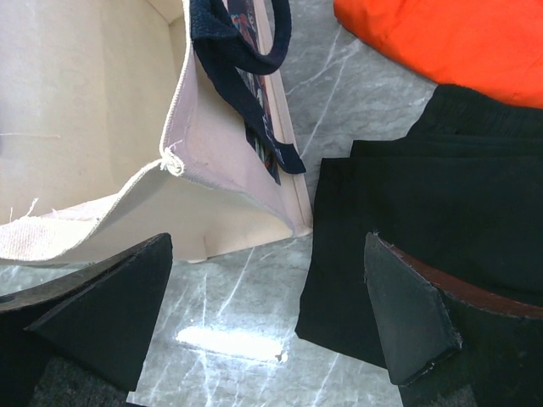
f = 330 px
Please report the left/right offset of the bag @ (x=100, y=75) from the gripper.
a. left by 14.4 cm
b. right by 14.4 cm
a
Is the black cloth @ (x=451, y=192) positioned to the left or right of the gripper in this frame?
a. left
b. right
b
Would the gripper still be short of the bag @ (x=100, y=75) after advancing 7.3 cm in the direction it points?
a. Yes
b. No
a
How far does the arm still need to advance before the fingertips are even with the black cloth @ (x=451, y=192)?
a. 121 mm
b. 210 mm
a
